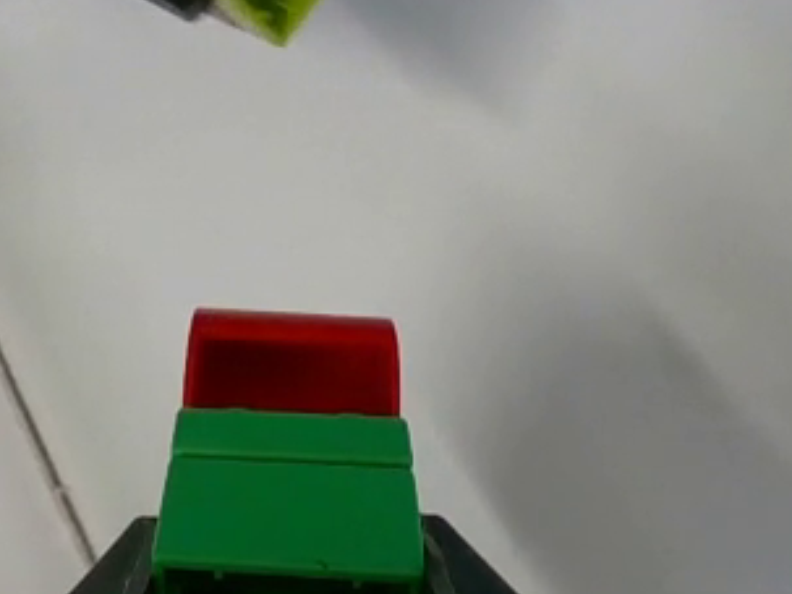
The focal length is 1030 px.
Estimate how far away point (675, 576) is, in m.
0.256
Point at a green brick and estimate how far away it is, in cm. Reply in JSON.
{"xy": [210, 433], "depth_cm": 13.8}
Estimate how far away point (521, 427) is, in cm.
28.6
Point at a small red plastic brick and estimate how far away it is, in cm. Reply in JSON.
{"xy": [267, 362], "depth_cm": 15.7}
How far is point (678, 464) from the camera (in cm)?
25.5
